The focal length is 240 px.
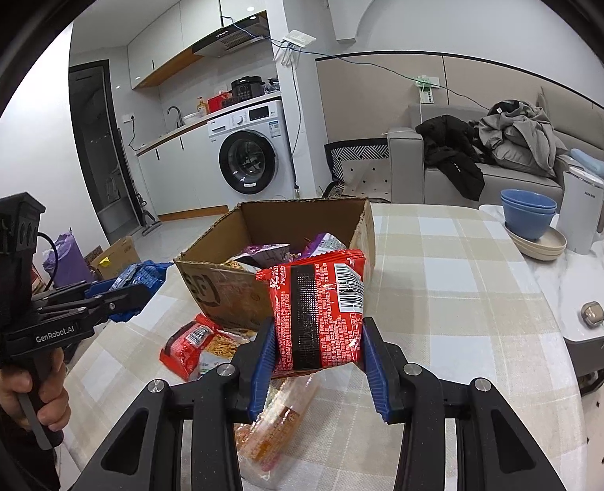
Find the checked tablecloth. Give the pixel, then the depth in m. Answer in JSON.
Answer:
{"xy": [444, 286], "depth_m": 0.292}

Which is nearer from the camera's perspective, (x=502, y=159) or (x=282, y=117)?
(x=502, y=159)

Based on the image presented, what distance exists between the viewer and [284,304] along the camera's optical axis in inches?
4.52

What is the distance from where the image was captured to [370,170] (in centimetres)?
202.4

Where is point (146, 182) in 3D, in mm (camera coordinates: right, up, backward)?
(-1945, 823, -2490)

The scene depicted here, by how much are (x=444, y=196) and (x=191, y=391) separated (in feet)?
4.907

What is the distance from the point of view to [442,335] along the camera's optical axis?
0.228 meters

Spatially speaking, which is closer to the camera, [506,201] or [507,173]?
[506,201]

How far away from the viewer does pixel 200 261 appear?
0.304 metres

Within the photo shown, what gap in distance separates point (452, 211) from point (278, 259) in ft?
1.407

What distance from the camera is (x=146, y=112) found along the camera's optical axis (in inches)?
88.11

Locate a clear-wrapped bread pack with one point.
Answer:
[278,430]

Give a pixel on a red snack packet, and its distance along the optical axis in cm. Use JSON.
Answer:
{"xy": [318, 310], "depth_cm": 11.0}

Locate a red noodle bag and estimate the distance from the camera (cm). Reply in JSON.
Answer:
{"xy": [192, 344], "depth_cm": 25.0}

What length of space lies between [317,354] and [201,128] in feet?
7.498

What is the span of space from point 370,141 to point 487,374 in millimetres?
2047

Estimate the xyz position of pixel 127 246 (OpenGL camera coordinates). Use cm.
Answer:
(-121.1, 1.9, -135.9)

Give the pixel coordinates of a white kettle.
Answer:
(586, 208)

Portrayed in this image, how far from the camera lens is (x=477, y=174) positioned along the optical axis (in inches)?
42.20

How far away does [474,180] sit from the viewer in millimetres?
1077

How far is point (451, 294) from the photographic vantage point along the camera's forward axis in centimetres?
27.6

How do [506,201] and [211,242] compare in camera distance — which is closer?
[211,242]
